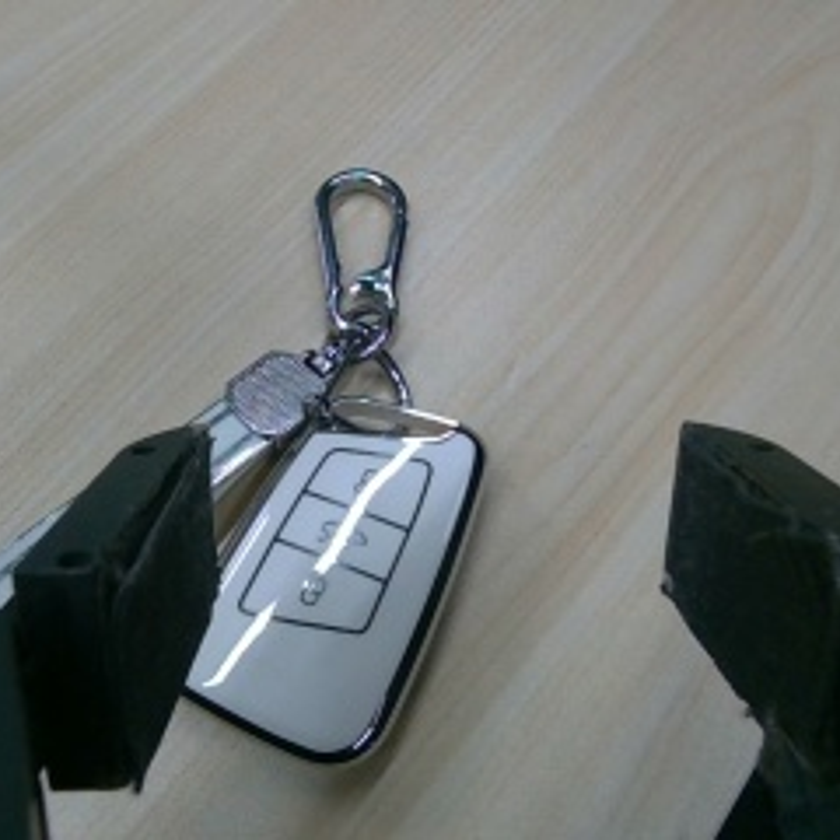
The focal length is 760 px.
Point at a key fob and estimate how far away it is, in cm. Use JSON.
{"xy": [341, 565], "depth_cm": 13.7}
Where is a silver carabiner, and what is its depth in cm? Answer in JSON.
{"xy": [362, 306], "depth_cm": 17.1}
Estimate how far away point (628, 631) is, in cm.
14.7
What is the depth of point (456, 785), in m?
0.137
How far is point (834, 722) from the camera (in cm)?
6.9
